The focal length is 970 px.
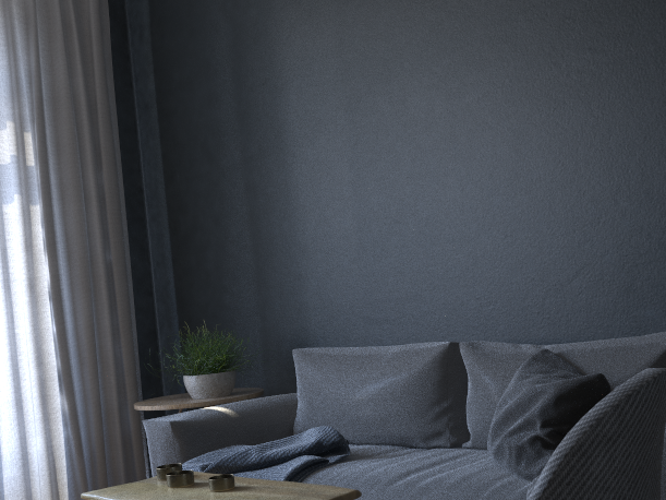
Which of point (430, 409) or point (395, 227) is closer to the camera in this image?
point (430, 409)

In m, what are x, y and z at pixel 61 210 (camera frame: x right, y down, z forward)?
(-1.34, -0.20, 4.77)

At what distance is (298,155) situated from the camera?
4441mm

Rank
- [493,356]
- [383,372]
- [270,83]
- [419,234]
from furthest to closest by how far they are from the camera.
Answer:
[270,83] > [419,234] > [383,372] > [493,356]

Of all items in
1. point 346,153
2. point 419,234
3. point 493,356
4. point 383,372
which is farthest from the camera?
point 346,153

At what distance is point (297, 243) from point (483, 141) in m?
1.13

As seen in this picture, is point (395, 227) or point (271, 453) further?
point (395, 227)

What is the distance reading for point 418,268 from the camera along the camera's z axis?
3.96m

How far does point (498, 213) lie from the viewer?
3.67m

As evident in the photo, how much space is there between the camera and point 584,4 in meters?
3.39

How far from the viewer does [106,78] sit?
16.4 feet

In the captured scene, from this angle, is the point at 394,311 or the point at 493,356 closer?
the point at 493,356

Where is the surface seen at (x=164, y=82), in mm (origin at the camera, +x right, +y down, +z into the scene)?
(-895, -885, 5153)

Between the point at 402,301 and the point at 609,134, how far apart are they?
3.72 feet

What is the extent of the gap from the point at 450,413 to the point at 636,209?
0.96 metres

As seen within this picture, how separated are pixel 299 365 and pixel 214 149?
4.61ft

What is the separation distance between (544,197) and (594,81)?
44cm

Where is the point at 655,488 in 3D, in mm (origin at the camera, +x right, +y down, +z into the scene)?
(554, 409, 1645)

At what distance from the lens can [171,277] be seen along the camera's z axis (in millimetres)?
5176

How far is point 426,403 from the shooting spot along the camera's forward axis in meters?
3.48

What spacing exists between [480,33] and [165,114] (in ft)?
6.75

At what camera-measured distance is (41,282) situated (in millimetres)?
4595

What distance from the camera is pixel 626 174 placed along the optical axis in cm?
329
